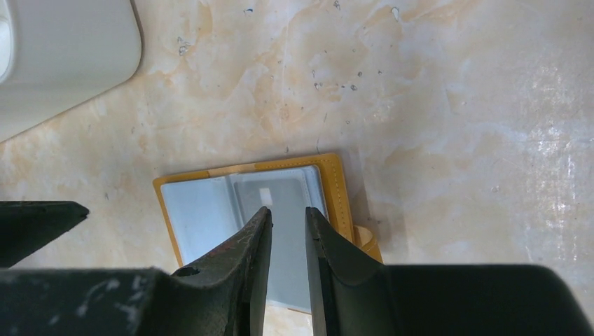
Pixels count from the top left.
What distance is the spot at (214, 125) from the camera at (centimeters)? Somewhere near 20.8 cm.
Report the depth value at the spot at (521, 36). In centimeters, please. Roughly 12.5 cm.
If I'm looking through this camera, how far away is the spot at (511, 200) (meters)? It's roughly 0.140 m from the lens.
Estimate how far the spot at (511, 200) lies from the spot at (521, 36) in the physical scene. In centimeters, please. roughly 7.2 cm
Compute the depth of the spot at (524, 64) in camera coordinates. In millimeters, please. The camera is 127 mm from the spot at (524, 64).
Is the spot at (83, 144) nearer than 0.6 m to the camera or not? yep
